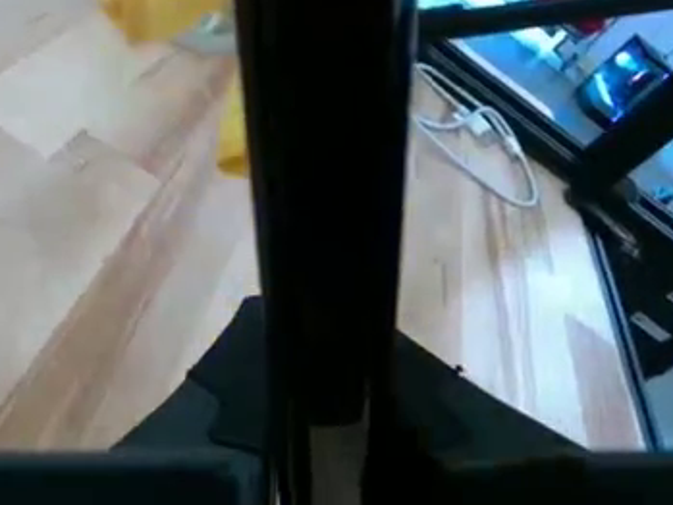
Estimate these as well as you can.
Weighing the spot at column 33, row 128 against the spot at column 76, row 290 for camera distance, the nearer is the spot at column 76, row 290.
The spot at column 502, row 239 lies at a distance from the spot at column 76, row 290 of about 367 millimeters.
In this image, the depth of the spot at column 498, row 440 is roughly 64 millimeters.
The distance from the camera to the spot at column 438, row 268 is 422 millimeters.
Seen from the camera, the spot at column 502, row 239 lies at a depth of 518 millimeters.
